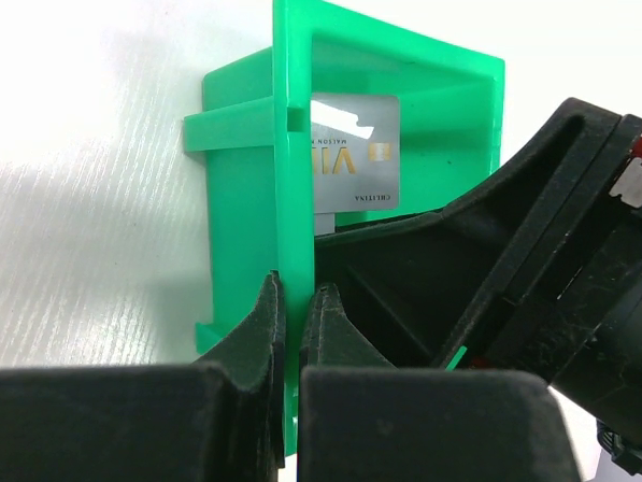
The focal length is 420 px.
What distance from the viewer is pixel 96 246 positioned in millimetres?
161

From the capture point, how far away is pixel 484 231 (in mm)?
110

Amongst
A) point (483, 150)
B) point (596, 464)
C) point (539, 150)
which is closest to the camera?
point (539, 150)

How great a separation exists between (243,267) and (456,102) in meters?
0.123

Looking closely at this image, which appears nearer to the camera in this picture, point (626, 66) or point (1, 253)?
point (1, 253)

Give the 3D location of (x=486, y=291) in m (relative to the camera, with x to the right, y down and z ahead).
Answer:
(0.040, 0.012, 0.101)

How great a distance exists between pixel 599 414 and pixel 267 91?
13.5cm

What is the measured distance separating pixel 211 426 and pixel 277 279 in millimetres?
91

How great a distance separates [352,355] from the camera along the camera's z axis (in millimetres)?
82

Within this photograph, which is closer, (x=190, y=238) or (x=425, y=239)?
(x=425, y=239)

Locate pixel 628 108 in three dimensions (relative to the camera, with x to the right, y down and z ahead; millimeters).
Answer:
(403, -174, 538)

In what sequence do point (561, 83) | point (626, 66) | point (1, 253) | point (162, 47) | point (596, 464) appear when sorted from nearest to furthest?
point (1, 253), point (162, 47), point (561, 83), point (626, 66), point (596, 464)

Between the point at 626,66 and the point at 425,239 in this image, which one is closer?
the point at 425,239

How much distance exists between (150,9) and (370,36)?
0.293ft

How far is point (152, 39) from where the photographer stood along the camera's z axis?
0.164 metres

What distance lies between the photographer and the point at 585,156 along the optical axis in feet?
0.285

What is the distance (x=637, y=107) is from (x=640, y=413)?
2.034 feet

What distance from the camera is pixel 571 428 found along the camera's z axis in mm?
554

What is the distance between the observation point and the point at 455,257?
0.388 feet

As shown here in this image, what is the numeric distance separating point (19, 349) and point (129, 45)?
118mm

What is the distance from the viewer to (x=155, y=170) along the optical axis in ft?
0.563

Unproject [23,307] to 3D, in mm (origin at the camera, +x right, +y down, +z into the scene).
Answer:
(-105, 23, 149)

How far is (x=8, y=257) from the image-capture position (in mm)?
144
